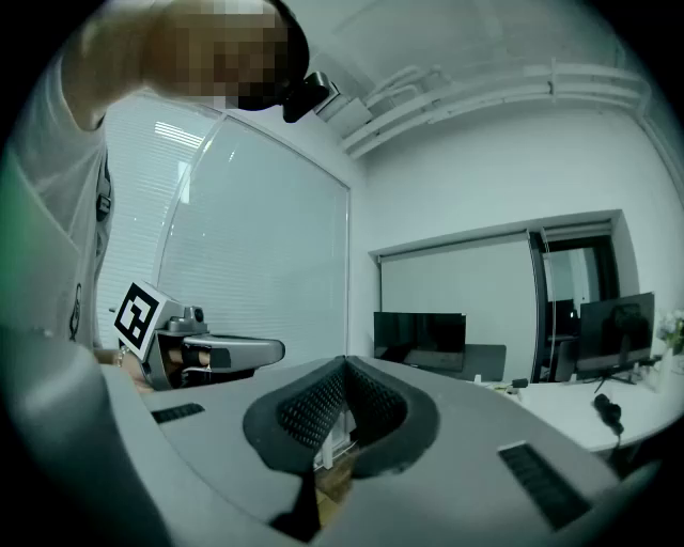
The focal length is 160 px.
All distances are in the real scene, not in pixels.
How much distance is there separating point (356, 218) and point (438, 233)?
774 millimetres

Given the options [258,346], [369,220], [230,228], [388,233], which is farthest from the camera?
[369,220]

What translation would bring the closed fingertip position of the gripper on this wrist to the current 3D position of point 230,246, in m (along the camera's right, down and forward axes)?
(-0.613, -0.207, 0.659)

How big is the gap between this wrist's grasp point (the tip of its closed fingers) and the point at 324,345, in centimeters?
116.3

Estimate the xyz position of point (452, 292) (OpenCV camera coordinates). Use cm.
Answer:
(88.0, 14.4, 117.6)

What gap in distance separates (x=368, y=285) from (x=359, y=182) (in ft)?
3.785

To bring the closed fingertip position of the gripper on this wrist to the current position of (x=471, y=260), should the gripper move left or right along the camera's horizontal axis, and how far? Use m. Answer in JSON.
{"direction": "right", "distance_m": 1.025}

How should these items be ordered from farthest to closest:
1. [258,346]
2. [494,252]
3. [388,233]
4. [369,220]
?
[369,220]
[388,233]
[494,252]
[258,346]

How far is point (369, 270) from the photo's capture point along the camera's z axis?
160.4cm

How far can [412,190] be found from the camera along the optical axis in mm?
1383

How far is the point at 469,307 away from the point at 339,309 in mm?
1047

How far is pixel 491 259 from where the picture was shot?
3.281 feet

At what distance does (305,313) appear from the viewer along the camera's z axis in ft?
3.517

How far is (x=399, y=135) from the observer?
5.135 ft

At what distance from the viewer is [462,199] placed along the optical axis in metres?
1.070

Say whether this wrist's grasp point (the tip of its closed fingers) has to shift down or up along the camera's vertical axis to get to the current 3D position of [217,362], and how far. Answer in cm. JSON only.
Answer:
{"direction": "down", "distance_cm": 2.5}

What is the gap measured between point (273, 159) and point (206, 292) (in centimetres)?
97.5

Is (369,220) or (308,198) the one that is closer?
(308,198)

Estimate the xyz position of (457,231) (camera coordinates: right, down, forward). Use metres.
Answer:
(0.870, -0.334, 1.076)

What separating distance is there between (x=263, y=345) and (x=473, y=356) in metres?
1.235

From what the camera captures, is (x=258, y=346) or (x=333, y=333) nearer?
(x=258, y=346)

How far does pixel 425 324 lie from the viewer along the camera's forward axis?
98.1 cm

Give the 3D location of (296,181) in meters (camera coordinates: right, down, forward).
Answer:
(-0.364, -0.710, 1.101)

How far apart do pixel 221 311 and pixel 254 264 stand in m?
0.315

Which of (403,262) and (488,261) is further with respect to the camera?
(403,262)

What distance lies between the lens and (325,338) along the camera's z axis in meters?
1.171

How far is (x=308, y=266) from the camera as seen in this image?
1.132 metres
